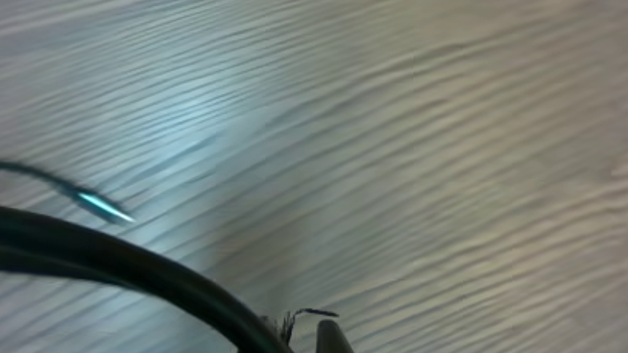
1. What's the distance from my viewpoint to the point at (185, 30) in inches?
11.7
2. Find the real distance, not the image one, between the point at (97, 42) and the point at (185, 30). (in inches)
2.0
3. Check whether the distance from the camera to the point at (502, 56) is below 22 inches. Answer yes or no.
Yes.
